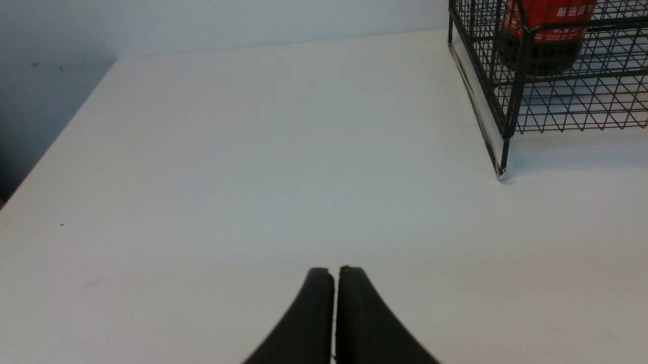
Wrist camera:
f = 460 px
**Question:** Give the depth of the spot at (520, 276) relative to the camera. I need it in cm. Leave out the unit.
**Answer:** 28.3

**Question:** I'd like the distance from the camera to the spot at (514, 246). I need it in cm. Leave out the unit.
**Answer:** 30.0

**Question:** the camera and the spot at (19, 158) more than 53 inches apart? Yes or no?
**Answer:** no

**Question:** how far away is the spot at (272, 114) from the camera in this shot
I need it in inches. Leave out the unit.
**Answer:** 17.1

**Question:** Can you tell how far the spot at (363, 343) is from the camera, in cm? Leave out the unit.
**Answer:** 8.0

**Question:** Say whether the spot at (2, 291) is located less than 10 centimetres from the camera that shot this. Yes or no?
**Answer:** no

